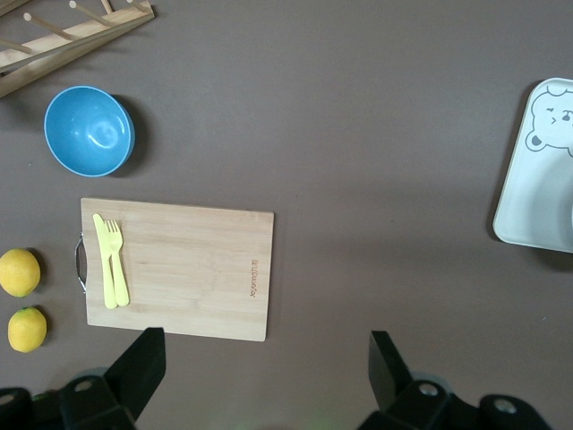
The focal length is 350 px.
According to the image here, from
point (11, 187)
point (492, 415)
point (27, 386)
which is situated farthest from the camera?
point (27, 386)

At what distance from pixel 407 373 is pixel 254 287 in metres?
0.509

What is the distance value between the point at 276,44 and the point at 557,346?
71.9cm

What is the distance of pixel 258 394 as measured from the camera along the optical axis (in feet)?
2.180

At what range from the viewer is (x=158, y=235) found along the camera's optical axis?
0.597 meters

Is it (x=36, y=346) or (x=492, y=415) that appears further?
(x=36, y=346)

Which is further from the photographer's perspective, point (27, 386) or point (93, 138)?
point (27, 386)

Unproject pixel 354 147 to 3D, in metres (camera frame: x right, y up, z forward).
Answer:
(0.107, 0.117, 0.567)

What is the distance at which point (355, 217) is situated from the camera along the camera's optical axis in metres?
0.590

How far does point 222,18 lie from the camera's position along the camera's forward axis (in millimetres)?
534

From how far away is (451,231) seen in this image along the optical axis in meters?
0.590

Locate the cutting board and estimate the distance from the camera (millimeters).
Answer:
[179,269], 608 millimeters

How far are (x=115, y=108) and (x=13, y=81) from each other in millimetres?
171

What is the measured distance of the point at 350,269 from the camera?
1.998 feet

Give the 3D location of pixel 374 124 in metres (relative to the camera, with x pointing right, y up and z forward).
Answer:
(0.138, 0.151, 0.559)

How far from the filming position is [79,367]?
0.665 meters

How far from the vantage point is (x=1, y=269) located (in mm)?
581

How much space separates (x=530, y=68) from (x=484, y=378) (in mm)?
542
